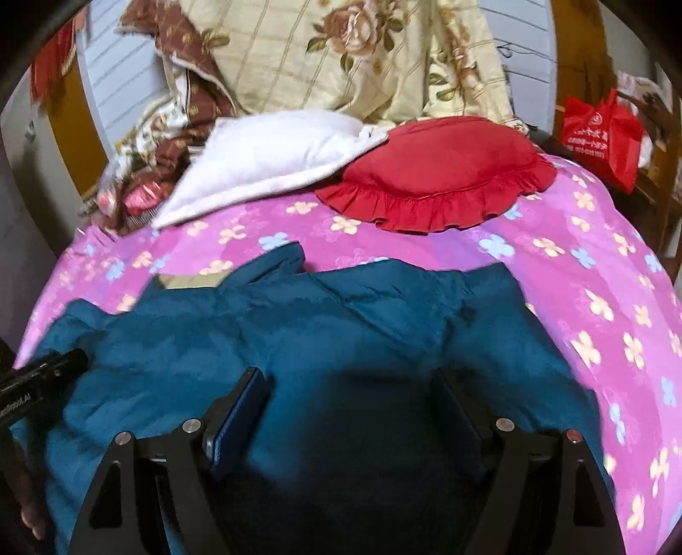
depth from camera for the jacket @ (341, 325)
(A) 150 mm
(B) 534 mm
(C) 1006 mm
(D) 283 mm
A
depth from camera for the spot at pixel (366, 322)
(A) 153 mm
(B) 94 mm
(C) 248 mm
A
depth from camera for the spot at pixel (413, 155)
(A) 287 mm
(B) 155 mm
A
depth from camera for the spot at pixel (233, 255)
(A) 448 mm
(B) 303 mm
B
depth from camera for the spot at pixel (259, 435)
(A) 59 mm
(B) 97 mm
B
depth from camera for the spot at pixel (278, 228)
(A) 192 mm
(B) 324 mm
B
